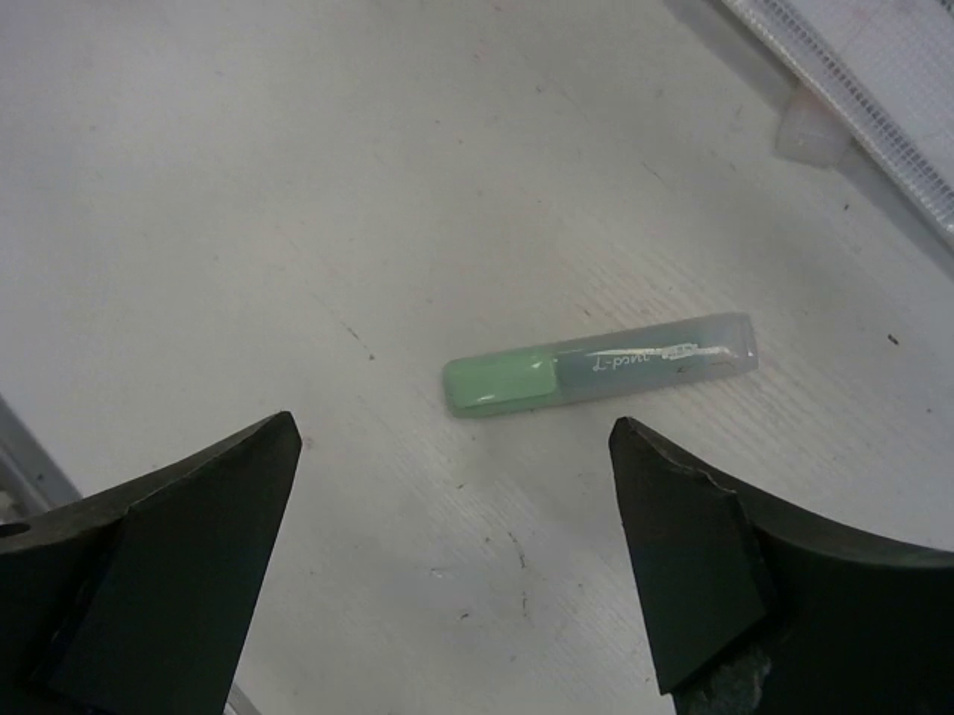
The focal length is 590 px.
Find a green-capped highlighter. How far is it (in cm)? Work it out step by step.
Pixel: (596, 362)
Edges: (445, 393), (755, 340)
Size in the image = √((755 - 445)² + (393 - 340)²) = 314 px
Physical size ≈ 11.8 cm
Distance = focal length × physical size / size in the image = 590 × 11.8 / 314 = 22.2 cm
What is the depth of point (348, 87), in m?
0.254
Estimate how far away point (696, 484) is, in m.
0.098
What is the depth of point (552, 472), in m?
0.235
